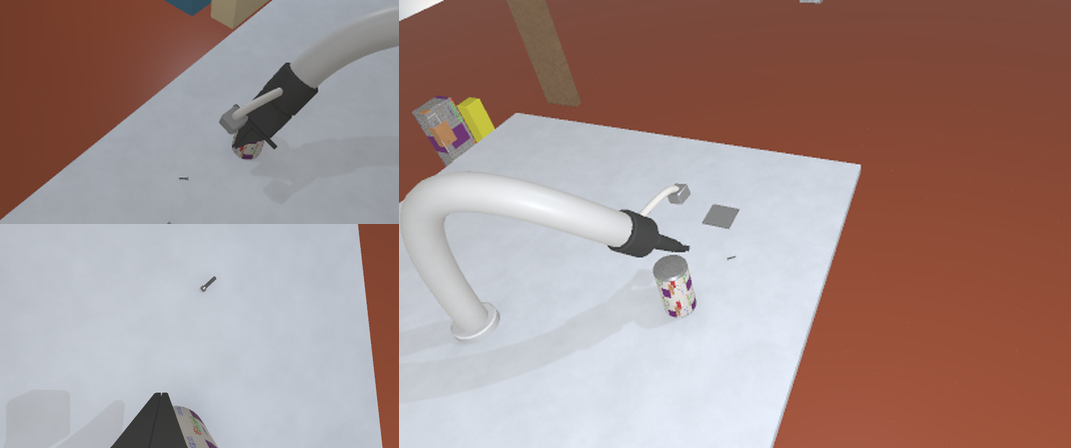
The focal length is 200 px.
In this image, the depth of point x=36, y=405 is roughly 6.9 inches.
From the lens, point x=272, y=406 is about 8.9 inches away.
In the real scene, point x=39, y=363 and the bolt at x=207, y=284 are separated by 6.7 inches, point to point.
